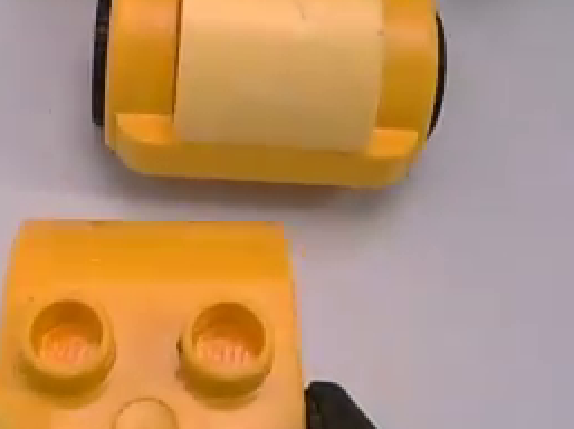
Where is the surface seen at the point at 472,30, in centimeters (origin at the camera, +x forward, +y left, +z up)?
(19.8, -4.0, 4.1)

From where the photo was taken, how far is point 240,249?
10.2 cm

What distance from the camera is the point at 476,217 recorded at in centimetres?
17.0

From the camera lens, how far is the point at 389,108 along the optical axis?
147 millimetres

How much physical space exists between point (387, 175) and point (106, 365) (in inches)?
3.00

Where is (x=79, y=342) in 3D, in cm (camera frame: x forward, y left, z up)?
(9.3, 2.2, -1.4)

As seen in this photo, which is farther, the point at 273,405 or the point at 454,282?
the point at 454,282

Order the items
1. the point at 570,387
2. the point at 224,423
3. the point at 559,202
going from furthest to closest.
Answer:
1. the point at 559,202
2. the point at 570,387
3. the point at 224,423

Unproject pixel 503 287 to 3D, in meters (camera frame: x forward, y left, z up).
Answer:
(0.163, -0.037, -0.012)

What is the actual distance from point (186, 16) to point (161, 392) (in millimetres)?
66

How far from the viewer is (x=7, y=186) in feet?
0.511

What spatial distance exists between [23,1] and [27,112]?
0.103ft

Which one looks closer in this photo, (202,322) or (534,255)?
(202,322)

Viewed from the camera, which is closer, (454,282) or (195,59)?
(195,59)

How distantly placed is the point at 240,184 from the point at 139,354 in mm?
77

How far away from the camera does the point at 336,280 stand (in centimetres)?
15.8

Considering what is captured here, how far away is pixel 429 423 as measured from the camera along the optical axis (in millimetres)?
147

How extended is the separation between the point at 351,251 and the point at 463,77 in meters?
0.052

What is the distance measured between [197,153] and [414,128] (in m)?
0.036

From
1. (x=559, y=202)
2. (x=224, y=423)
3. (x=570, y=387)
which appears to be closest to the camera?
(x=224, y=423)

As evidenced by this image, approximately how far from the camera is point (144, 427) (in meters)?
0.087

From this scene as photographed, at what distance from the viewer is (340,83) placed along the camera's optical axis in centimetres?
13.9

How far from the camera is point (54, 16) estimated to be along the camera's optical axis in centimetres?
18.0
